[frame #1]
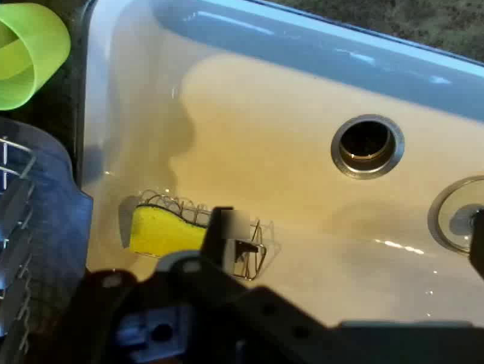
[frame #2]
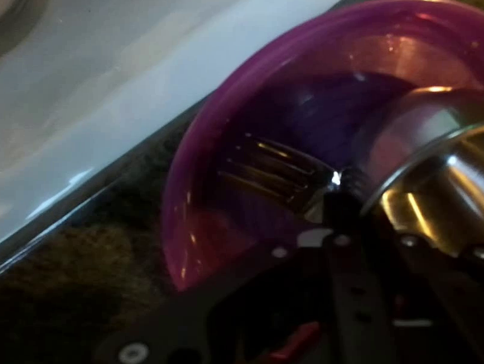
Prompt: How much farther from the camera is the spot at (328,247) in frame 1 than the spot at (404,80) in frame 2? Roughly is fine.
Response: 21 inches

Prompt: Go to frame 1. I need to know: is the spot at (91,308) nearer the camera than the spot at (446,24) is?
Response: Yes

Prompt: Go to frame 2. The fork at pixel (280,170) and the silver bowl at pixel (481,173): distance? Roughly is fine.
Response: 3 inches

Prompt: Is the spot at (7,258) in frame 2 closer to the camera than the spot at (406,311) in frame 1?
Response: Yes

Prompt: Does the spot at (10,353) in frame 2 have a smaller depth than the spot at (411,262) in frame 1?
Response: Yes

